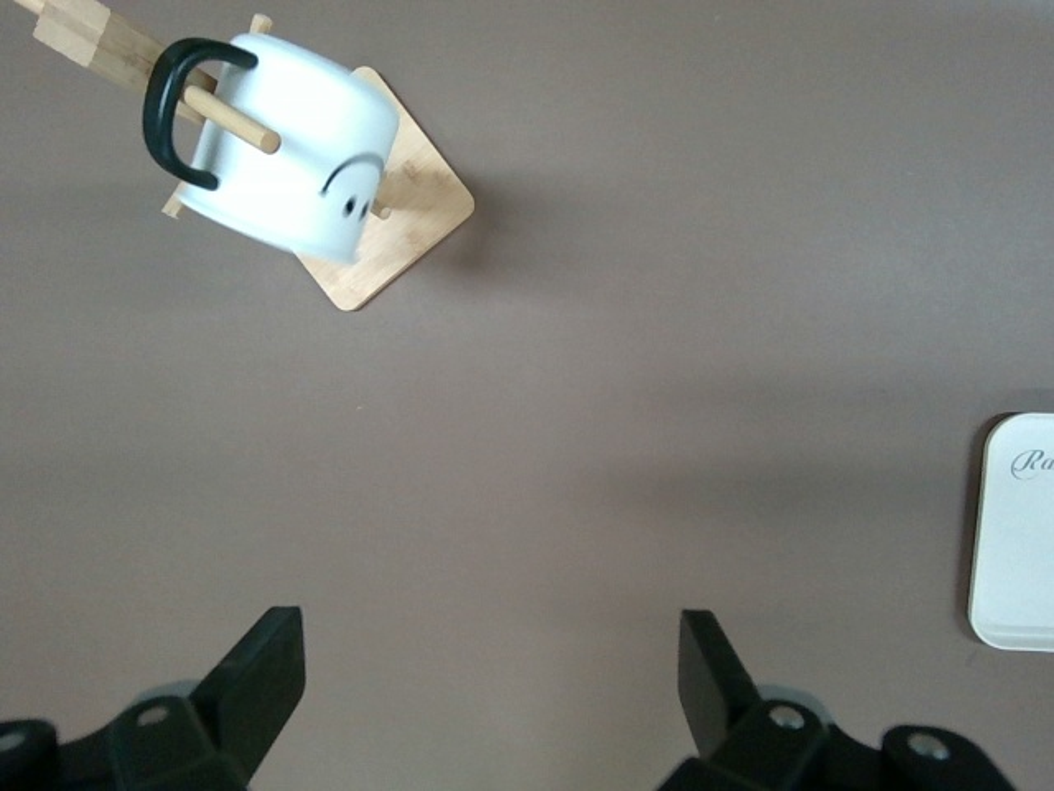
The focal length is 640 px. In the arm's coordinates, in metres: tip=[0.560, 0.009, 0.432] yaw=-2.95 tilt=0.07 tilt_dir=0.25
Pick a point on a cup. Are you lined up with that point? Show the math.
Cup: pixel (302, 198)
Where the gripper would land: (556, 425)
Offset right in the image ≈ -0.109 m
Offset up in the image ≈ 0.149 m
Image right, in the arm's axes = (cos(yaw), sin(yaw)) = (cos(-2.95), sin(-2.95)) = (-0.982, -0.190)
Image up, in the arm's axes = (-sin(yaw), cos(yaw)) = (0.190, -0.982)
Move = offset right × image right + offset up × image up = -0.109 × (-0.982, -0.190) + 0.149 × (0.190, -0.982) = (0.135, -0.126) m
New position = tip + move = (0.560, 0.009) + (0.135, -0.126) = (0.695, -0.117) m
Length of the move = √(0.135² + (-0.126)²) = 0.185 m
Lined up (within 0.02 m)? 0.185 ≥ 0.02, so no
